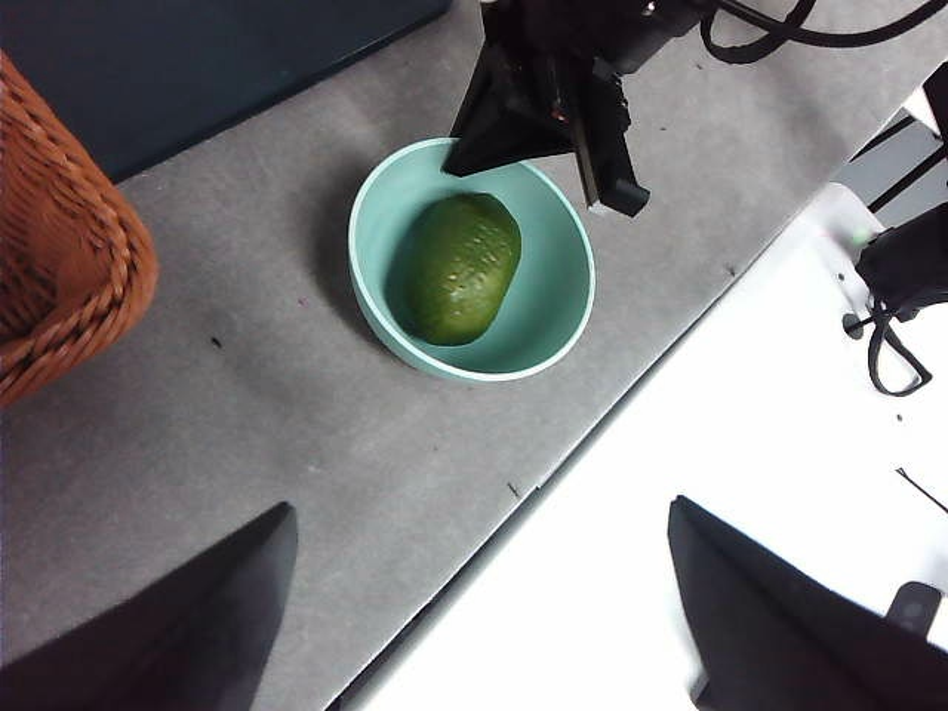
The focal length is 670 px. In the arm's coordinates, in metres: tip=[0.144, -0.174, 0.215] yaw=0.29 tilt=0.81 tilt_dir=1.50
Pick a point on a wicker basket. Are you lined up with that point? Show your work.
Wicker basket: at (77, 255)
Where the gripper would land if lowered straight down: (334, 583)
Gap right in the image ≈ -0.111 m
Gap up in the image ≈ 0.110 m
Image right, in the arm's axes = (cos(yaw), sin(yaw)) = (cos(0.29), sin(0.29)) = (0.958, 0.286)
Image up, in the arm's axes = (-sin(yaw), cos(yaw)) = (-0.286, 0.958)
Move = gap right · image right + gap up · image up = -0.111 · (0.958, 0.286) + 0.110 · (-0.286, 0.958) = (-0.138, 0.074) m
Target = tip + move = (0.144, -0.174) + (-0.138, 0.074) = (0.006, -0.100) m
Length of the move = √((-0.138)² + 0.074²) = 0.157 m
Lined up (within 0.02 m)? 0.157 ≥ 0.02, so no
